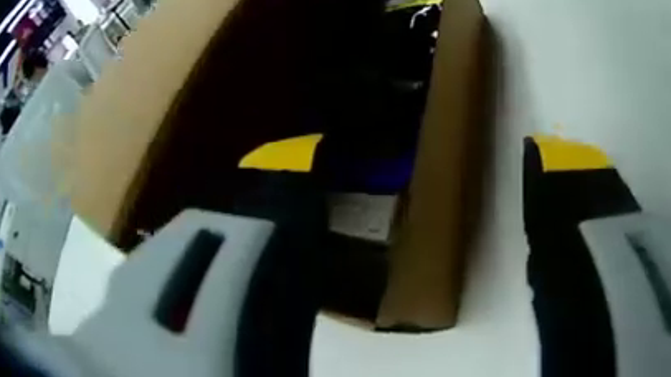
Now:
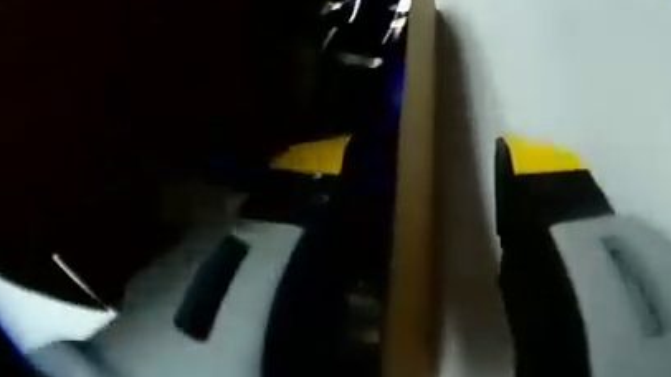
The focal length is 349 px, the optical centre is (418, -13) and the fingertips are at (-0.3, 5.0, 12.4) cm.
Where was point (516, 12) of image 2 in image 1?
[552, 10]
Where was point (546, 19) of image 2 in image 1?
[578, 15]
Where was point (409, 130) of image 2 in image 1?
[430, 138]
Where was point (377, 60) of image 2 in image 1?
[417, 83]
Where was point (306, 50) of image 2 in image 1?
[371, 75]
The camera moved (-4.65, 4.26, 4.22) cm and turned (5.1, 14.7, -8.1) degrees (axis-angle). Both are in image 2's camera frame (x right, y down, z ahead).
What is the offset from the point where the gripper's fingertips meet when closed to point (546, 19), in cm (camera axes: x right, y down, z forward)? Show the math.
Same point in image 1: (578, 15)
Lens distortion: too large to triangulate
Depth ~ 27.7 cm
Right of the camera ~ 10.6 cm
Down from the camera ~ 2.6 cm
Offset = (right, down, depth) - fingertips = (10.6, 2.6, 27.7) - (-0.3, 5.0, 12.4) = (10.9, -2.4, 15.3) cm
Would closing now pinch that exact spot? no
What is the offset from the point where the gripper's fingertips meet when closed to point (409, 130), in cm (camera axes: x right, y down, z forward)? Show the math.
Same point in image 1: (430, 138)
Lens distortion: small
Without the rotation = (430, 138) rotated by (-5.1, -14.7, 8.1) degrees = (312, 176)
Shift in x = 312 - 409 = -97 px
Pixels from centre = 312 - 418 = -106 px
Depth = (focal length * move right - pixels from centre * move ahead) / shift = (349 * (-4.65) - (-106) * 4.22) / (-97) = (-1622.85 - (-447.32)) / (-97) = -1175.53 / (-97) = 12.1 cm
Right of the camera ~ -0.4 cm
Down from the camera ~ 5.3 cm
Offset = (right, down, depth) - fingertips = (-0.4, 5.3, 12.1) - (-0.3, 5.0, 12.4) = (-0.1, 0.3, -0.3) cm
Would closing now pinch that exact spot? yes
